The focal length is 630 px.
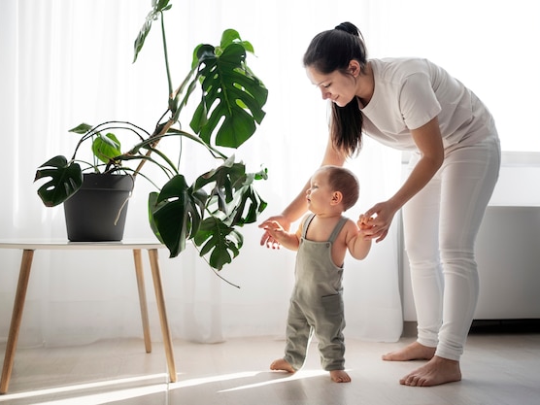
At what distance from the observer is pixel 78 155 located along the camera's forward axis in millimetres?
2402

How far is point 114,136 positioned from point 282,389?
0.94 metres

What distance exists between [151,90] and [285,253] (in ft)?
2.70

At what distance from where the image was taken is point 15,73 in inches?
93.8

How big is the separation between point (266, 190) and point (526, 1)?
1747 mm

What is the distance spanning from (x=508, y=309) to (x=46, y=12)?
2206 millimetres

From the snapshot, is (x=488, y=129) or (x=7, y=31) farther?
(x=7, y=31)

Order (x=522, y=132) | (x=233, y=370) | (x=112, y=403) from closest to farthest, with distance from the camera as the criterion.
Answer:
1. (x=112, y=403)
2. (x=233, y=370)
3. (x=522, y=132)

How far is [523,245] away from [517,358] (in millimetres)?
662

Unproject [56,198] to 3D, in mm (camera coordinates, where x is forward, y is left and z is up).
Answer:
(1554, 521, 10)

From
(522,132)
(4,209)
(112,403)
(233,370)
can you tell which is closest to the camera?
(112,403)

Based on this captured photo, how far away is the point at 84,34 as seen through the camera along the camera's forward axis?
244 centimetres

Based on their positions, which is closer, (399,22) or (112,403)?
(112,403)

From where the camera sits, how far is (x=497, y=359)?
7.10 feet

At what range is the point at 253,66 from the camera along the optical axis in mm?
2536

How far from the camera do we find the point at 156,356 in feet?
7.16

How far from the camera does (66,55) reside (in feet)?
7.86

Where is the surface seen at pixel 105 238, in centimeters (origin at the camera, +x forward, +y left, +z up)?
(179, 46, -10)

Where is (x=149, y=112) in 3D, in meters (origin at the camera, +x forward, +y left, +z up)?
(2.46, 0.47, 0.35)

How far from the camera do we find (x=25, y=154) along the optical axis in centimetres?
239

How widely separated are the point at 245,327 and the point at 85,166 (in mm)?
874

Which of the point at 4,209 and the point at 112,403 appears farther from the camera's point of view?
the point at 4,209

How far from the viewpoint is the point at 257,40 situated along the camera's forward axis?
8.30 feet
